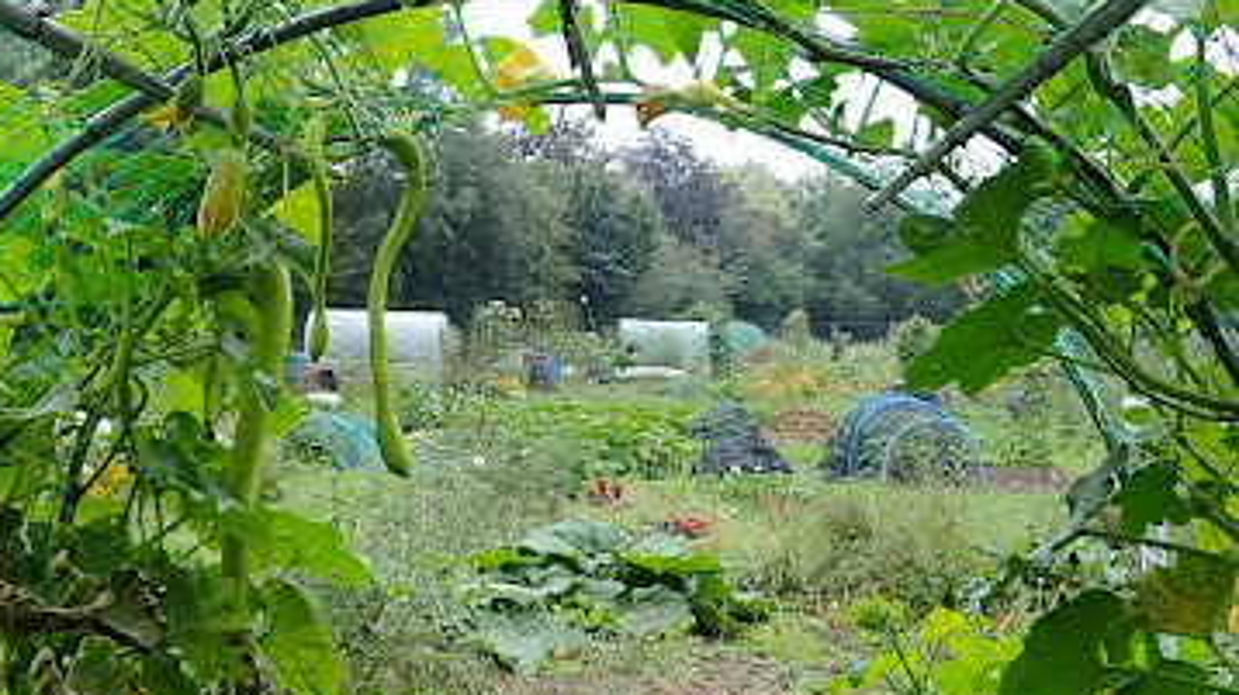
depth at the hanging green gourd located at (382, 292):
3.04 m
